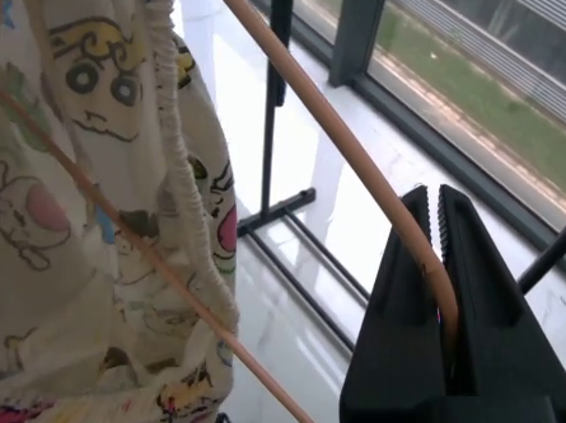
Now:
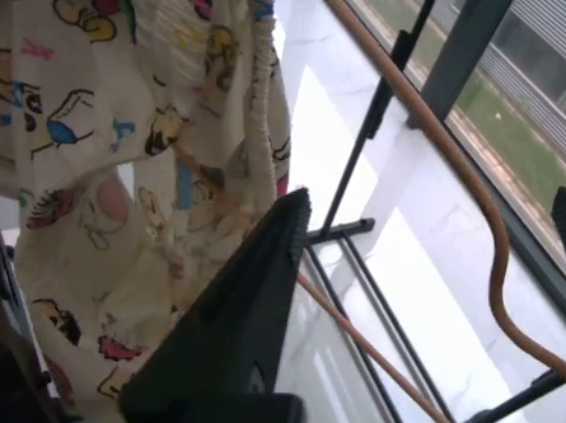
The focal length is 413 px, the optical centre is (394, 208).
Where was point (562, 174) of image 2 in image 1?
[508, 100]
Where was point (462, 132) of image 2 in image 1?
[401, 80]
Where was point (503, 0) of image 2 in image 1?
out of view
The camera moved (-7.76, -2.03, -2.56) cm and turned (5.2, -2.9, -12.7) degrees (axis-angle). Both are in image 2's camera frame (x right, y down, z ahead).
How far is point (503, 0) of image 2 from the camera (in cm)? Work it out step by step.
Same point in image 1: out of view, so can't triangulate
Depth by eye ~ 156.7 cm
